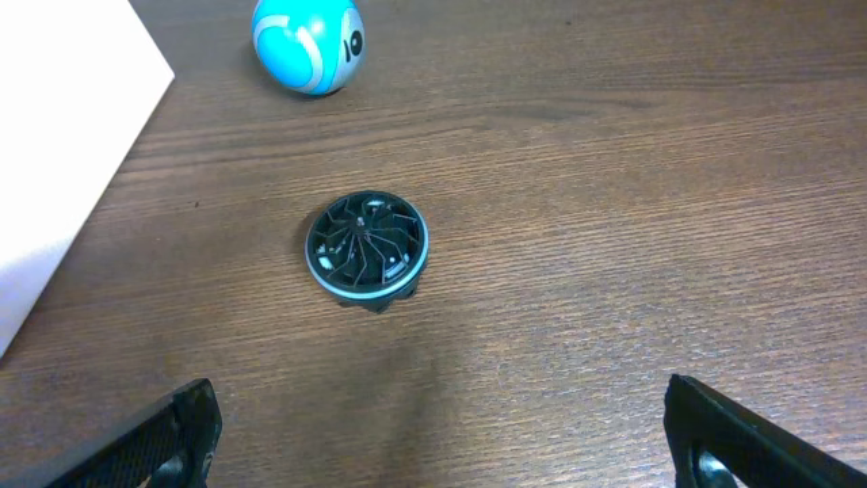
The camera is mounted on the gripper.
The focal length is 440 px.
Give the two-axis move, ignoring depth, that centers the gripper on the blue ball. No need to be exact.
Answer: 0.06 meters to the left, 0.08 meters up
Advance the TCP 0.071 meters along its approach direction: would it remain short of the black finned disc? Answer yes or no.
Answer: Yes
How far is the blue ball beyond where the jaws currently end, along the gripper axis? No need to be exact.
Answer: ~0.17 meters
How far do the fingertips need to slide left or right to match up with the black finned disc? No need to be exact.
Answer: 0.03 meters to the left
